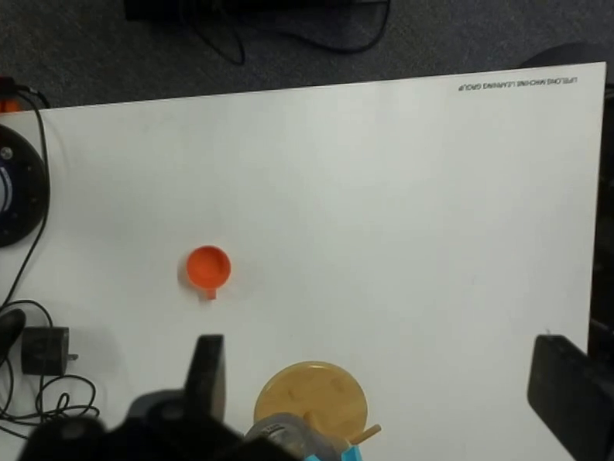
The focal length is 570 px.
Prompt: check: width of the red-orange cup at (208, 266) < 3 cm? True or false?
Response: false

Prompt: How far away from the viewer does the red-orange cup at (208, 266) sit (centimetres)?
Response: 75.0 cm

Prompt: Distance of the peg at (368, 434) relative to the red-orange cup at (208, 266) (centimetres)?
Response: 34.4 cm

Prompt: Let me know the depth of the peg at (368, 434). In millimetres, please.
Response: 835 mm

